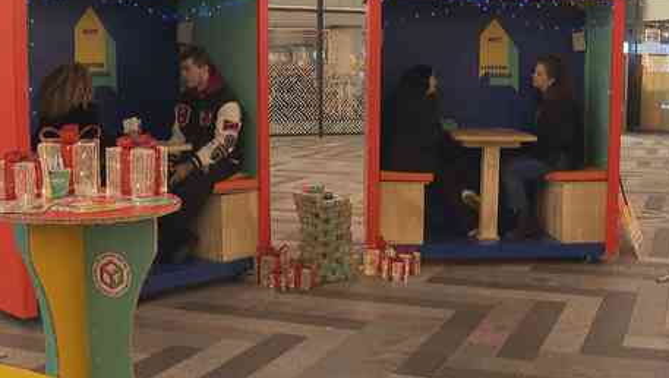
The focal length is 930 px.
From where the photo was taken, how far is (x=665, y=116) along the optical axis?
56.7ft

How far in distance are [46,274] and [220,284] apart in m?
2.61

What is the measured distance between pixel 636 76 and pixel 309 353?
14562 millimetres

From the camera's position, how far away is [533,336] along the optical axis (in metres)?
4.60

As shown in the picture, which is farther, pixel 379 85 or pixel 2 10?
pixel 379 85

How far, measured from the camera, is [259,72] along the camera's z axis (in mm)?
5746

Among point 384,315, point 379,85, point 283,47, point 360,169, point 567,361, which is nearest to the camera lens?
point 567,361

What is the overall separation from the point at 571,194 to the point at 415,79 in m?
1.30

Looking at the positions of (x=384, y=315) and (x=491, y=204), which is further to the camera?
(x=491, y=204)

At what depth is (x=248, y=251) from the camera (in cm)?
581

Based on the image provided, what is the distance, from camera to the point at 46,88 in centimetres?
511

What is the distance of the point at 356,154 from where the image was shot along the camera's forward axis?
44.2ft

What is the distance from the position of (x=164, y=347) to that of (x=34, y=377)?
8.99 feet

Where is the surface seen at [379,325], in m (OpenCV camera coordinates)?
(0.23, 0.70, 4.78)

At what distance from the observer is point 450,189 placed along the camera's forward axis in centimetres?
676

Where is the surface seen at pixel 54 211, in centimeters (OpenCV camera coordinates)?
(-91, 7, 311)

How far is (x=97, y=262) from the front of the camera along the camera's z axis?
320 centimetres

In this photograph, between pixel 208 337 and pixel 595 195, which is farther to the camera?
pixel 595 195

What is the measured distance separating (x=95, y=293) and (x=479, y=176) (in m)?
4.23

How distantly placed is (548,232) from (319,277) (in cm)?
181

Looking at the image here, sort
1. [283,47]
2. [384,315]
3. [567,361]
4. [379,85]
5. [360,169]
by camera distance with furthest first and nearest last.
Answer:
[283,47] > [360,169] > [379,85] > [384,315] > [567,361]

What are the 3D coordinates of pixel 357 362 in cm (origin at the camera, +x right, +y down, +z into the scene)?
(11, 78, 422)

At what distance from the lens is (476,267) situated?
6131mm
